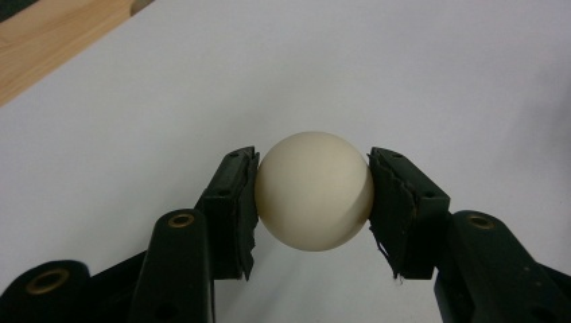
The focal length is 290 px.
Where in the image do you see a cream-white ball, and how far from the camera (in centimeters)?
(313, 190), 7.3 centimeters

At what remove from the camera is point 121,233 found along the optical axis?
0.541ft

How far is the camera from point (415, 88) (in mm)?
223

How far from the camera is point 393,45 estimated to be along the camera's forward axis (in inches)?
9.44

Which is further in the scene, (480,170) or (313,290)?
(480,170)

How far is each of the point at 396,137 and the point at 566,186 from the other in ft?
0.39

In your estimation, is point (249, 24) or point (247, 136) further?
point (249, 24)

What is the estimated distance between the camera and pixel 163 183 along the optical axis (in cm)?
17.9

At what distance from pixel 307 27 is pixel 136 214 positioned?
0.624 feet

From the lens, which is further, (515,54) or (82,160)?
(515,54)

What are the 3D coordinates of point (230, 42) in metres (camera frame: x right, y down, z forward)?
(-0.043, -0.094, 0.228)

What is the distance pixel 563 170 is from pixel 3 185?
0.36 meters

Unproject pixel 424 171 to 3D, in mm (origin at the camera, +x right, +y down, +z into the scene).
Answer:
(93, 6, 195)

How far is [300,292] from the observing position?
0.524 ft

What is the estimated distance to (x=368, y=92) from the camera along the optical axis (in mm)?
218

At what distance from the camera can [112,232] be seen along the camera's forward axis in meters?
0.17

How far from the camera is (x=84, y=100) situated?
0.20 metres

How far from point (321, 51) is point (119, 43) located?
0.508 feet
